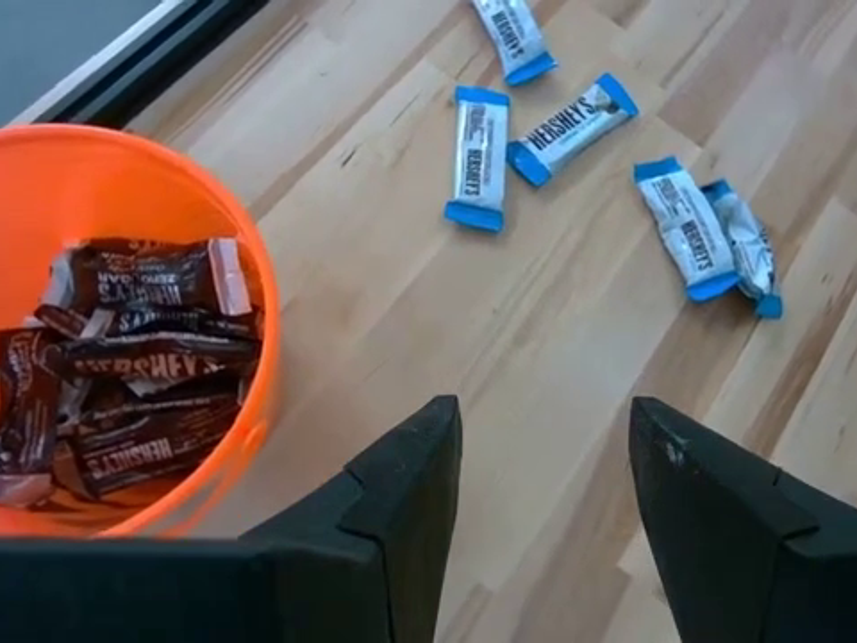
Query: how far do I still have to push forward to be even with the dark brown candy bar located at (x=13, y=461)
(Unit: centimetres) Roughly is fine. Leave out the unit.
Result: 9
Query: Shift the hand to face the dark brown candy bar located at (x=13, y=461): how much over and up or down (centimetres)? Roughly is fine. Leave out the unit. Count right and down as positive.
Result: [-19, 6]
